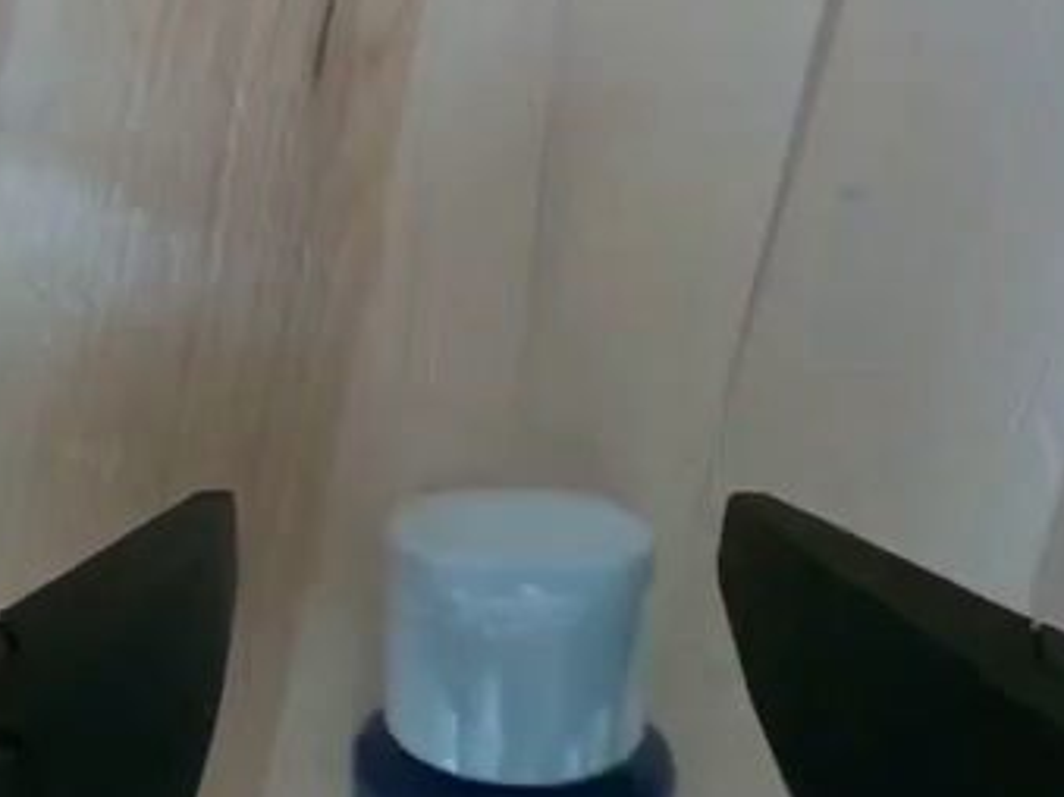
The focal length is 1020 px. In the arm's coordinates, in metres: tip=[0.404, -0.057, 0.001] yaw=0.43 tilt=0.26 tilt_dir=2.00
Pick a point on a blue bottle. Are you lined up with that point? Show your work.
Blue bottle: at (506, 688)
Going straight down, the gripper lands at: (502, 532)
Error right in the image ~ -0.001 m
Error up in the image ~ -0.009 m
Image right, in the arm's axes = (cos(yaw), sin(yaw)) = (cos(0.43), sin(0.43)) = (0.909, 0.417)
Image up, in the arm's axes = (-sin(yaw), cos(yaw)) = (-0.417, 0.909)
Move = error right * image right + error up * image up = -0.001 * (0.909, 0.417) + (-0.009) * (-0.417, 0.909) = (0.003, -0.009) m
Target = tip + move = (0.404, -0.057) + (0.003, -0.009) = (0.407, -0.066) m
Length of the move = sqrt(0.003**2 + (-0.009)**2) = 0.009 m
Lined up (within 0.02 m)? 0.009 < 0.02, so yes
